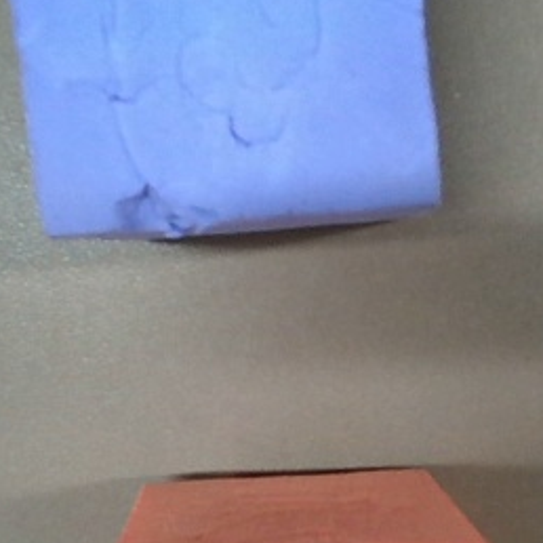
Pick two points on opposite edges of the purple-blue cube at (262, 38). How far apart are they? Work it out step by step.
Real size ≈ 5.9 cm
Endpoints: (19, 60), (424, 24)
Apparent size = √((424 - 19)² + (60 - 24)²) = 407 px
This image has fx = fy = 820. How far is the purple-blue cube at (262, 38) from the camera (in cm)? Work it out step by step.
Distance = focal length × real size / apparent size = 820 × 5.9 / 407 = 11.9 cm
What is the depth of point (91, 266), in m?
0.182
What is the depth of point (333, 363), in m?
0.186
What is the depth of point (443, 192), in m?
0.180
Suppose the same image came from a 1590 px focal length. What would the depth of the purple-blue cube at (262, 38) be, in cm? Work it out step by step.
Distance = focal length × real size / apparent size = 1590 × 5.9 / 407 = 23.0 cm
